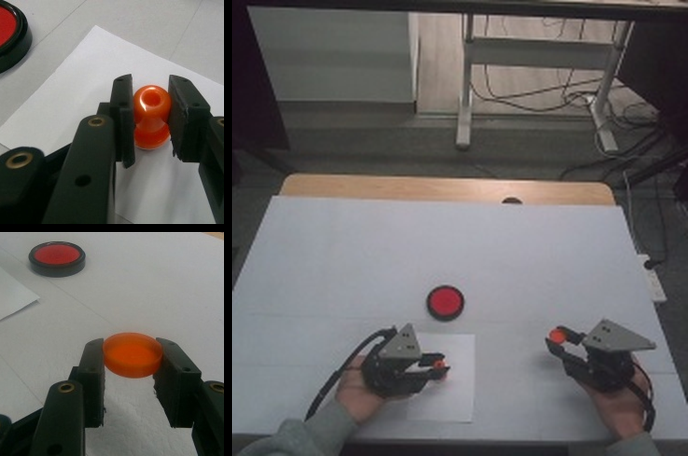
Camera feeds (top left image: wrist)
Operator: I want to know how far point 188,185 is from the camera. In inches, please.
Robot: approximately 4.1 inches
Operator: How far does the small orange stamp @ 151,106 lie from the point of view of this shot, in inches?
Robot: approximately 3.8 inches
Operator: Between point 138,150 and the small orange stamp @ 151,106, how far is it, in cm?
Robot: approximately 2.8 centimeters
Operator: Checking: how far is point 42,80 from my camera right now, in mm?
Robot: approximately 139 millimeters
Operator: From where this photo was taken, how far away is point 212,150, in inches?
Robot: approximately 2.7 inches
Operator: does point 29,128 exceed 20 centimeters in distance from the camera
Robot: no
